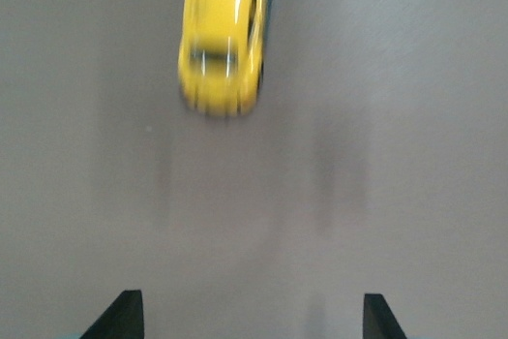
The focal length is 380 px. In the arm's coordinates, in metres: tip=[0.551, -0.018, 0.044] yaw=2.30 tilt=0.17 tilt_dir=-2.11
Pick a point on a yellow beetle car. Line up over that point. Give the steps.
Yellow beetle car: at (225, 19)
Where the gripper would land: (266, 271)
Gap right in the image ≈ -0.015 m
Gap up in the image ≈ 0.132 m
Image right, in the arm's axes = (cos(yaw), sin(yaw)) = (cos(2.30), sin(2.30)) = (-0.666, 0.746)
Image up, in the arm's axes = (-sin(yaw), cos(yaw)) = (-0.746, -0.666)
Move = gap right × image right + gap up × image up = -0.015 × (-0.666, 0.746) + 0.132 × (-0.746, -0.666) = (-0.088, -0.099) m
Goal = tip + move = (0.551, -0.018) + (-0.088, -0.099) = (0.463, -0.117) m
Distance to move = √((-0.088)² + (-0.099)²) = 0.132 m
Already lined up (within 0.02 m)? 0.132 ≥ 0.02, so no
